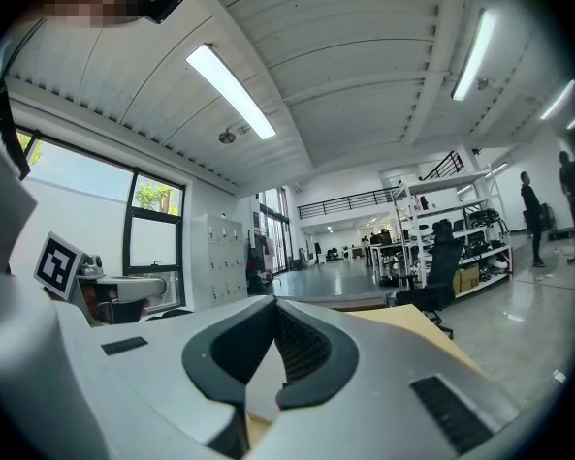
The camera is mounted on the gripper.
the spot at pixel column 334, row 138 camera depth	202 centimeters
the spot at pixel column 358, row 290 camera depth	240 centimeters
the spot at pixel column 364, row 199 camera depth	414 centimeters
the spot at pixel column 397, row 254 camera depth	353 centimeters
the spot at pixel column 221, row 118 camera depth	141 centimeters
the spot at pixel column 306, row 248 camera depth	472 centimeters
